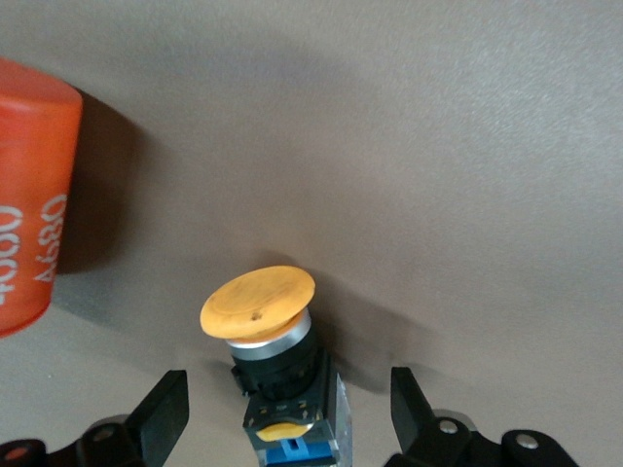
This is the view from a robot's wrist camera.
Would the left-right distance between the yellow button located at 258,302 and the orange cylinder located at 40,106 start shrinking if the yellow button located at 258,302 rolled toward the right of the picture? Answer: no
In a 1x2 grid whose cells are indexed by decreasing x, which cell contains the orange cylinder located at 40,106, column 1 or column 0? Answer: column 1
